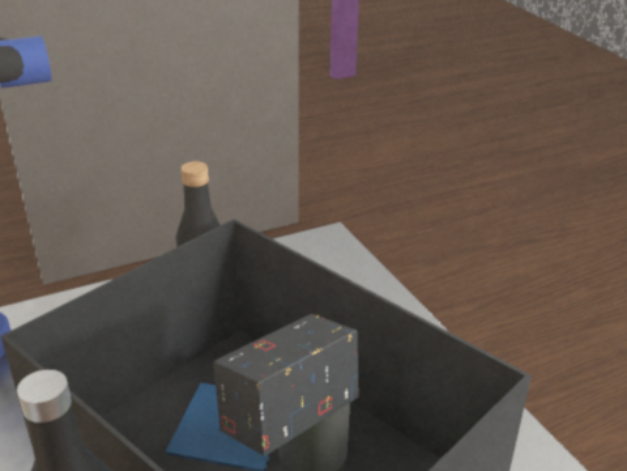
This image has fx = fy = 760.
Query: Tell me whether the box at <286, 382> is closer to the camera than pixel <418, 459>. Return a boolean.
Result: True
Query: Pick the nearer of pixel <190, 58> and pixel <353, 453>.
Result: Pixel <353, 453>.
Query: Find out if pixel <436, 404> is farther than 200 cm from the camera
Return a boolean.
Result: False
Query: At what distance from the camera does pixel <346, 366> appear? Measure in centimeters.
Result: 72.4 cm.
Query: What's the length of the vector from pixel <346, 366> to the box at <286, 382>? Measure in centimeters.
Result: 8.2 cm.
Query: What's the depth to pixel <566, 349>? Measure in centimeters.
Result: 211.9 cm.
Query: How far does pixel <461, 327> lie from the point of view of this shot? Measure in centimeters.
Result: 219.9 cm.
